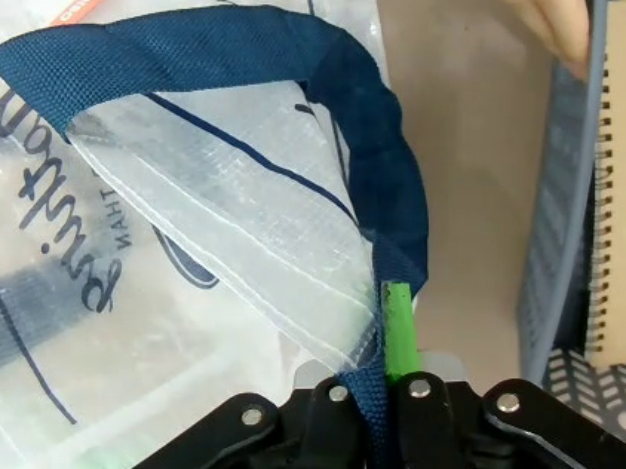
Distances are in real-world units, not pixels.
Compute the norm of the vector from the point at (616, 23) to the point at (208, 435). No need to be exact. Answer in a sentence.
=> A string stretched from the point at (616, 23) to the point at (208, 435) would measure 11 inches.
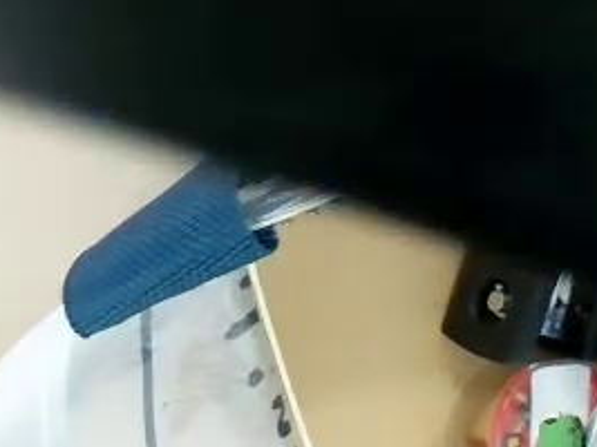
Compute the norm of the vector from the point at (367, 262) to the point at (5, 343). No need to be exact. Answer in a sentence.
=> A string stretched from the point at (367, 262) to the point at (5, 343) would measure 7 inches.
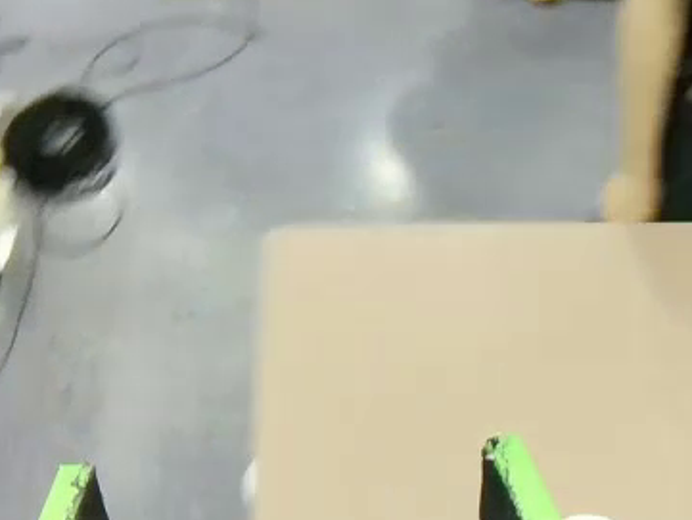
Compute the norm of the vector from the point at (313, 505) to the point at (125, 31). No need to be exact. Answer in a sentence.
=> A string stretched from the point at (313, 505) to the point at (125, 31) would measure 88 inches.
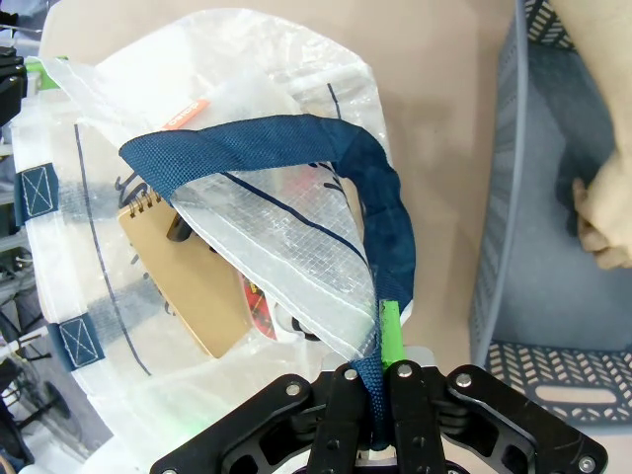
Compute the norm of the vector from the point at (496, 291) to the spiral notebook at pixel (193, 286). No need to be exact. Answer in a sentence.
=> A string stretched from the point at (496, 291) to the spiral notebook at pixel (193, 286) would measure 9 inches.
